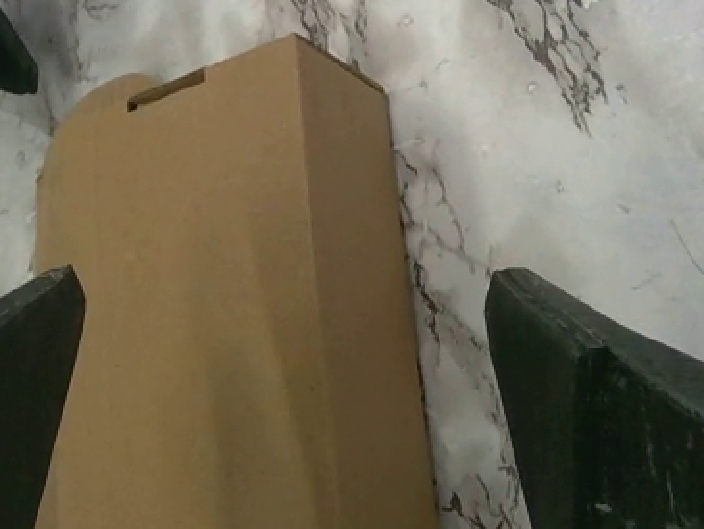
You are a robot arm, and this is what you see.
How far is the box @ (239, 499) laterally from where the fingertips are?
1.2 cm left
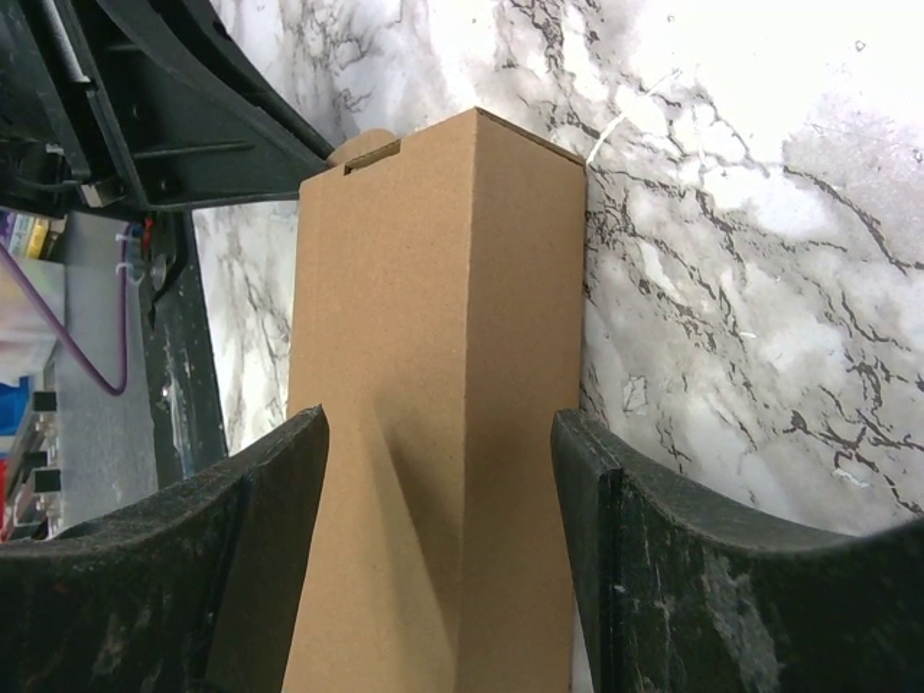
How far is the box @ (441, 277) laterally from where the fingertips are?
0.1 cm right
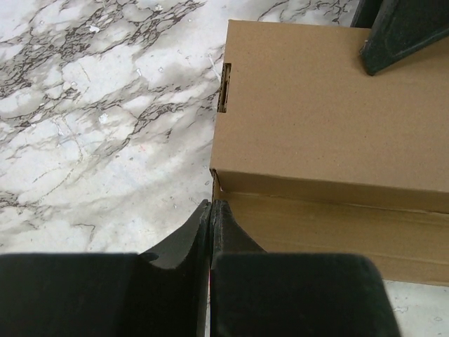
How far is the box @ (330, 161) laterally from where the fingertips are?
5.9 cm right
